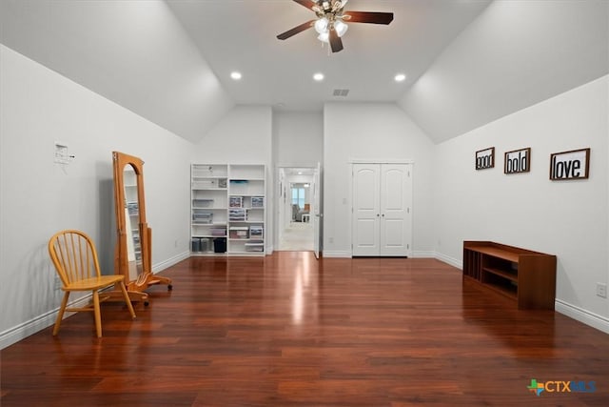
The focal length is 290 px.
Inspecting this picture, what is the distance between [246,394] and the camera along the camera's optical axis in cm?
186

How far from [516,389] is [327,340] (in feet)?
4.44

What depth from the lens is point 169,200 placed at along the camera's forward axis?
5.46m

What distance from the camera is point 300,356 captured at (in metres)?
2.31

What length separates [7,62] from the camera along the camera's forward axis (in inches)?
93.4

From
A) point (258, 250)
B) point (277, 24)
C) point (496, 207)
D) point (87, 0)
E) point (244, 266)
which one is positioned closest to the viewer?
point (87, 0)

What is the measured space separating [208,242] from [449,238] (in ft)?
16.8

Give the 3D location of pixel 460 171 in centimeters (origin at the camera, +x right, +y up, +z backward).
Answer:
(292, 61, -546)

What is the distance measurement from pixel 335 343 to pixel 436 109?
472 centimetres

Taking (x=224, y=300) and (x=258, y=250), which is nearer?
(x=224, y=300)

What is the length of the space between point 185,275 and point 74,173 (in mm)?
2296

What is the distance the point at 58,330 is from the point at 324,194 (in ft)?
16.0

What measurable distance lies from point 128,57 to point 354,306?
3925mm

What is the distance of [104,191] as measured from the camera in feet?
11.8

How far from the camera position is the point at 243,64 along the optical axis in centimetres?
470

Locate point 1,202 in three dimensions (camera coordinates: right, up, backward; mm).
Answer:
(-2430, 8, -2336)

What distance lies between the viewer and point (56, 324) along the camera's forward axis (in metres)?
2.59

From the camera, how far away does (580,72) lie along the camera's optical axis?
116 inches

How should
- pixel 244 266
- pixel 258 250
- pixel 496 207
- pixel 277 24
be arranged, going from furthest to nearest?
pixel 258 250 > pixel 244 266 > pixel 496 207 > pixel 277 24

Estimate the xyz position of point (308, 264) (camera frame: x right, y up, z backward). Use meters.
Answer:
(0.08, -1.19, -5.71)

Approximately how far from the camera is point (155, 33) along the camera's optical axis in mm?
3420

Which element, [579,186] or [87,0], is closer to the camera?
[87,0]

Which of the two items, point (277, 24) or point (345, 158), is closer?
point (277, 24)
